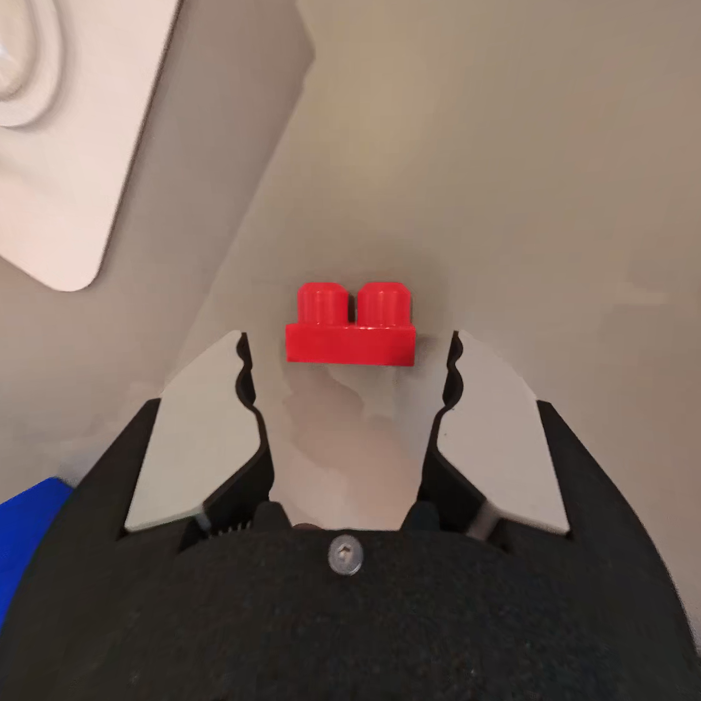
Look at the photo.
What's the range from the camera to point column 50, row 200? Reply in plain English.
The camera depth at point column 50, row 200 is 171 mm.
Estimate depth: point column 696, row 148. Reply in plain English.
Relative to the camera, point column 696, row 148 sits at a depth of 124 mm.
Order point column 51, row 276 and point column 112, row 420 by distance to the camera: which is closest? Reply in plain English.
When point column 51, row 276 and point column 112, row 420 are compared by distance to the camera, the closer is point column 51, row 276.
So which is further, point column 593, row 229 or point column 454, row 527? Reply in plain English.
Out of point column 593, row 229 and point column 454, row 527, the one further from the camera is point column 593, row 229.
Looking at this photo, what's the depth of point column 692, row 71? Reply in plain English.
Along the camera's viewing axis, point column 692, row 71 is 117 mm out.
